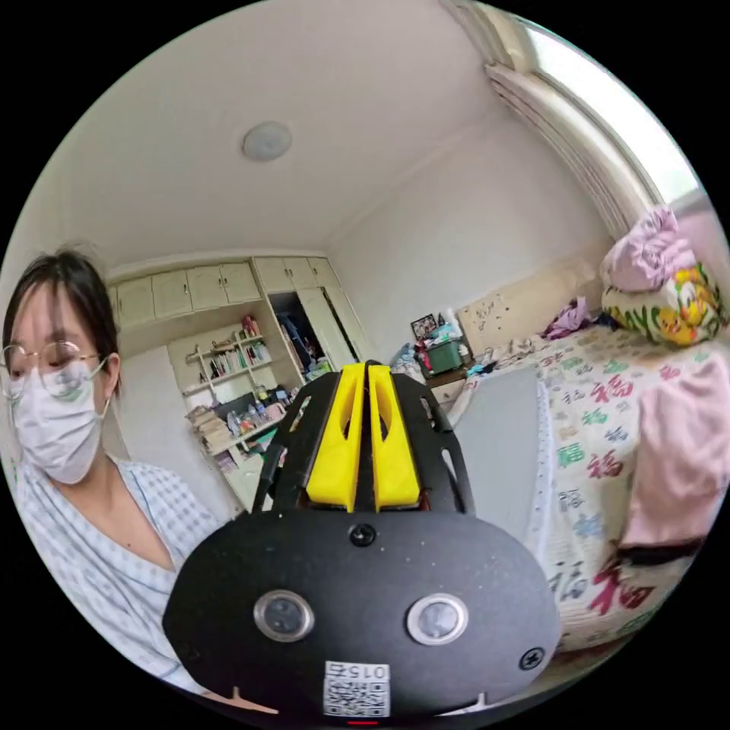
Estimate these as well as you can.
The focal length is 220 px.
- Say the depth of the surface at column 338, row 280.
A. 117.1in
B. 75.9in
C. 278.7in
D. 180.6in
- A. 117.1in
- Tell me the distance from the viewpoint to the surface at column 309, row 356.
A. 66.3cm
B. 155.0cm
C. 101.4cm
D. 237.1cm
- D. 237.1cm
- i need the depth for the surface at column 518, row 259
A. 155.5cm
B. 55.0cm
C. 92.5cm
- A. 155.5cm
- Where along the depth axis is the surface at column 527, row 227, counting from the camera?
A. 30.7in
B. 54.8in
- B. 54.8in
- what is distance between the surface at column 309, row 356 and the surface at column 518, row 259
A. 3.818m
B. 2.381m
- B. 2.381m
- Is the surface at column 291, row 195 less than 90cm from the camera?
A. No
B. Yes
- A. No
